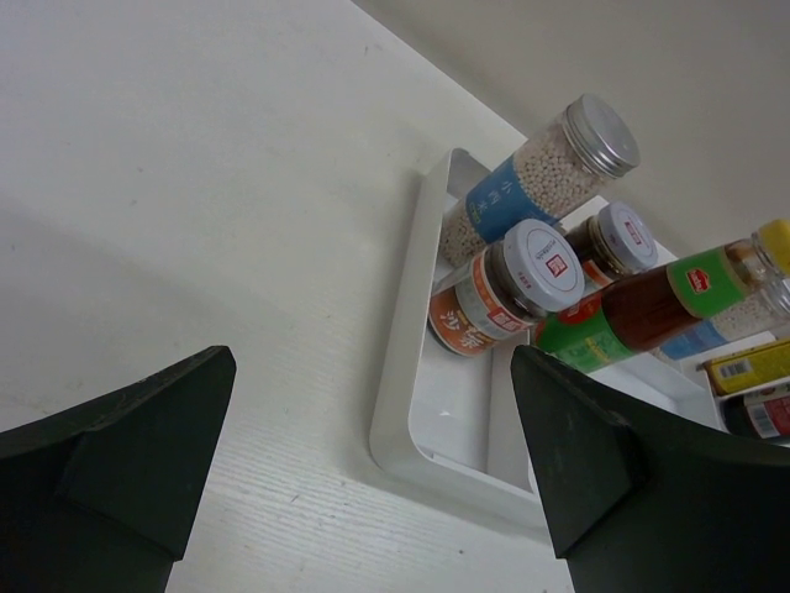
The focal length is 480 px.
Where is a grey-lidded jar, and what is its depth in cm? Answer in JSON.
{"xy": [585, 148], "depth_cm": 29.2}
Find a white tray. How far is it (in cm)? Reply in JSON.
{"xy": [428, 433], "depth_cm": 30.9}
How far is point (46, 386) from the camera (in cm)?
20.9
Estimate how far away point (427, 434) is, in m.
0.308
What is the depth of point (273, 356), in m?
0.274
